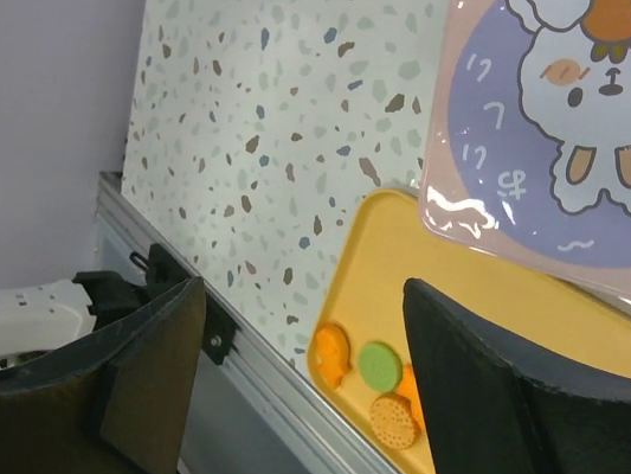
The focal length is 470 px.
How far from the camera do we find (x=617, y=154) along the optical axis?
22.8 centimetres

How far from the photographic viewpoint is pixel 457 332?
9.9 cm

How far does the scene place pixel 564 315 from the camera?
0.31 metres

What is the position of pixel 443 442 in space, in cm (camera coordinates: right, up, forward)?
(3.0, -4.8, 11.0)

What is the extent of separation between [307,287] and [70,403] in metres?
0.41

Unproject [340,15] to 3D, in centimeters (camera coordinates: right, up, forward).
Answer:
(2.1, 19.3, 40.4)

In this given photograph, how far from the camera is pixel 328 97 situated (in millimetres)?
425

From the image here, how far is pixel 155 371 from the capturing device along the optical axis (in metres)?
0.10

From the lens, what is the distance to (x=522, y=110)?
0.25m

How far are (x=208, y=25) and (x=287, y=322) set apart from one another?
0.35m

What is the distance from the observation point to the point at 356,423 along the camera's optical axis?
0.44m

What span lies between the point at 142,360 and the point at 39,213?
0.75 m

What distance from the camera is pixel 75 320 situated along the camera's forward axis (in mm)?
482

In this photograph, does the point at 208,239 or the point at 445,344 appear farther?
the point at 208,239

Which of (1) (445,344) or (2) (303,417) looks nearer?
(1) (445,344)

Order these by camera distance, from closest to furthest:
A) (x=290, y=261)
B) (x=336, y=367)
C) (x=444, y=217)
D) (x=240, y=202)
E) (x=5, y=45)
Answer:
(x=444, y=217) < (x=336, y=367) < (x=290, y=261) < (x=240, y=202) < (x=5, y=45)

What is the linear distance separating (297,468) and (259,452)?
65 mm

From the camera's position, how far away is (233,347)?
57.3 cm

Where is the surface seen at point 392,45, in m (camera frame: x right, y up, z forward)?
(0.062, 0.154, 0.373)

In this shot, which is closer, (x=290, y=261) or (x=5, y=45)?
(x=290, y=261)

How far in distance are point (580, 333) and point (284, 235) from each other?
28.3cm

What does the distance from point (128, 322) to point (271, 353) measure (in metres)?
0.44

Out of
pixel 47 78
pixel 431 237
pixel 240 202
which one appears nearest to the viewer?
pixel 431 237
